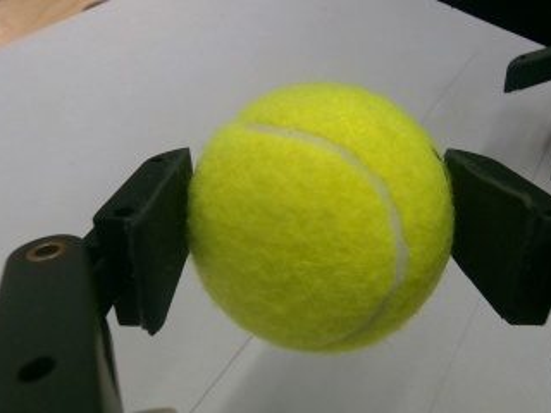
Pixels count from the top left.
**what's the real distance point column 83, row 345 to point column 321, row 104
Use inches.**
2.6 inches

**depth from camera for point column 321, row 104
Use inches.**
3.4 inches

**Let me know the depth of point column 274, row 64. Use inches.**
12.5 inches

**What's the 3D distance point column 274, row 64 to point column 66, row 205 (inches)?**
7.7 inches

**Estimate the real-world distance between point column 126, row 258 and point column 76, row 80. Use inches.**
10.1 inches

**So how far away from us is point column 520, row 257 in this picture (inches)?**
3.0 inches

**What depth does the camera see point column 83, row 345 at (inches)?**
2.1 inches

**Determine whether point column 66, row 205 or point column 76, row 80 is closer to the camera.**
point column 66, row 205

